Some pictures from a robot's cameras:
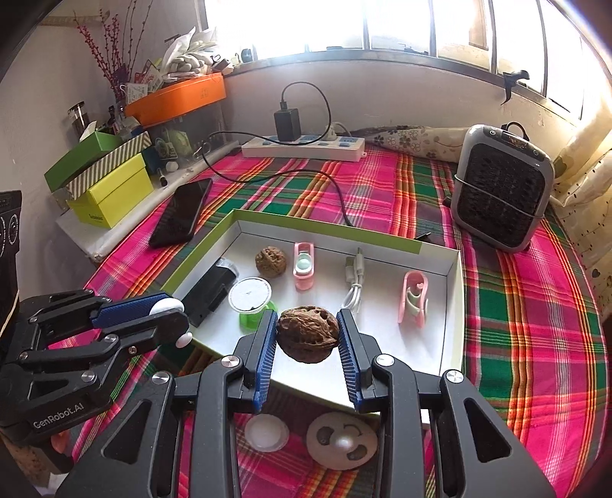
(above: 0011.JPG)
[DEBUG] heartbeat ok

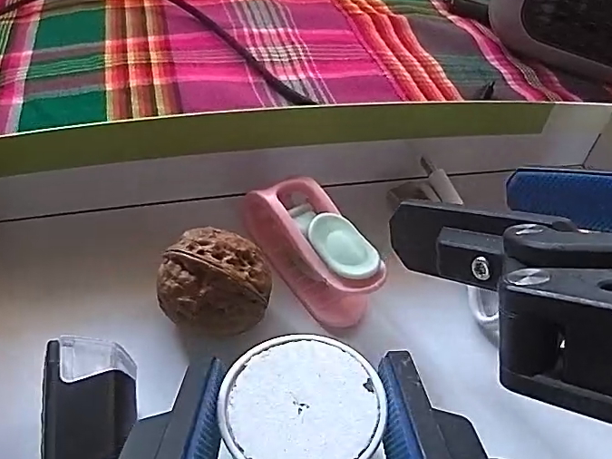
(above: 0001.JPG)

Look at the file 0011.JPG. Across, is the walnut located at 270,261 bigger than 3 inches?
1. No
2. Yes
1

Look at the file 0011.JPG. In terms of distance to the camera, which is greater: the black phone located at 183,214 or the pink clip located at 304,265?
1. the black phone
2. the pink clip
1

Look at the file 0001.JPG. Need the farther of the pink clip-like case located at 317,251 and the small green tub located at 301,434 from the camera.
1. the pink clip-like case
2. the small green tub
1

